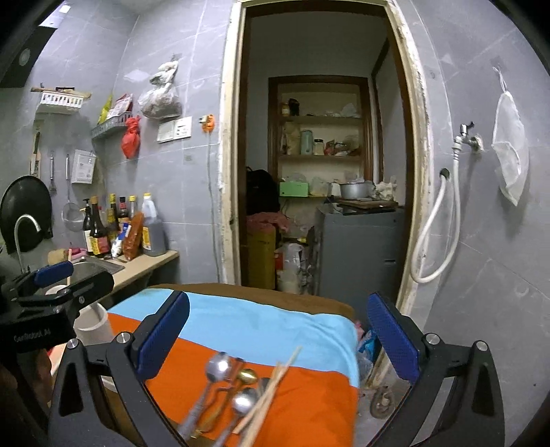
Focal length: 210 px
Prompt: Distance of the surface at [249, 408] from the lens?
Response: 0.202m.

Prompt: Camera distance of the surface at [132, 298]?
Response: 0.430m.

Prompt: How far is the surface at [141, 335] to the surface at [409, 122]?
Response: 0.910m.

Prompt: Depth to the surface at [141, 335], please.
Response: 0.063m.

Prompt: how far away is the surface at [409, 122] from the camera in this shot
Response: 0.611m.

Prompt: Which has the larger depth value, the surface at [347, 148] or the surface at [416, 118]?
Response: The surface at [347, 148].

